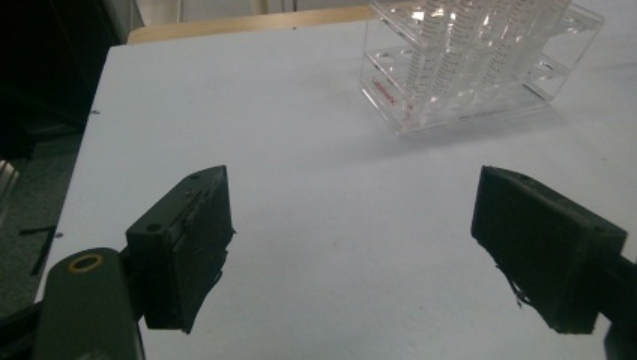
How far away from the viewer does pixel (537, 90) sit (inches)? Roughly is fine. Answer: 12
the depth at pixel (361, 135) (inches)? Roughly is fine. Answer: 10
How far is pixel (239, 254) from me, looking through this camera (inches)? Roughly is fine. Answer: 7
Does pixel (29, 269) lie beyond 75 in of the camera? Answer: no
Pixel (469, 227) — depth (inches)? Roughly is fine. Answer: 8
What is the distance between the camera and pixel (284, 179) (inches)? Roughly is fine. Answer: 9
